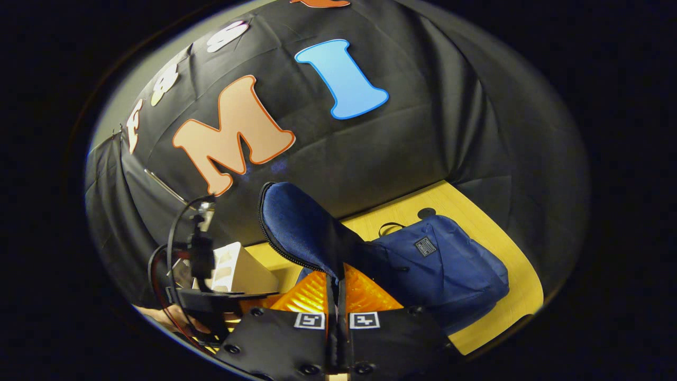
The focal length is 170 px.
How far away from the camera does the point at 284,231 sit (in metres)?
0.117

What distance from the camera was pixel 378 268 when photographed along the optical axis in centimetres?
30.5

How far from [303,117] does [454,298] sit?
0.539 m

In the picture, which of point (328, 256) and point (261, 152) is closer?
point (328, 256)

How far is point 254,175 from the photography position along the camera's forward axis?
0.443 metres

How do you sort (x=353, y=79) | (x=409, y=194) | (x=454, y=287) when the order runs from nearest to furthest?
(x=454, y=287)
(x=353, y=79)
(x=409, y=194)

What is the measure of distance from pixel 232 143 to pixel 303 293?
1.523 ft

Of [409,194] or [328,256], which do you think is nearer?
[328,256]

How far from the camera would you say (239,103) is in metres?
0.332

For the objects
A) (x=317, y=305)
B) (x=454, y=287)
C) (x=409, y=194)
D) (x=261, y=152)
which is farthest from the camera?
(x=409, y=194)

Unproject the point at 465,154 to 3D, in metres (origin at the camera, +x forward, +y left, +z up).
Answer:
(0.403, -0.391, 0.142)

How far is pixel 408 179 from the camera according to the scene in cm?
47.1

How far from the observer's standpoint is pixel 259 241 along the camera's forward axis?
0.646m

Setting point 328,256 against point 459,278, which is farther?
point 459,278

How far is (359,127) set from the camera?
38.5 cm

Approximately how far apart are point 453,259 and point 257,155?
0.539 meters

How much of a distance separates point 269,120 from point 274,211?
358mm

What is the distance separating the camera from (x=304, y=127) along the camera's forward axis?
0.382 m

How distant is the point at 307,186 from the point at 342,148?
15.4 cm

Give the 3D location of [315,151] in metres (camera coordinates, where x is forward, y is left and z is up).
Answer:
(0.416, 0.059, 0.126)

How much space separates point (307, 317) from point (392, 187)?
1.540 feet

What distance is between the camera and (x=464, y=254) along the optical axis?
0.801ft

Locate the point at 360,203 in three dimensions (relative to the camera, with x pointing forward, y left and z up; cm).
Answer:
(51.7, -6.7, -3.1)
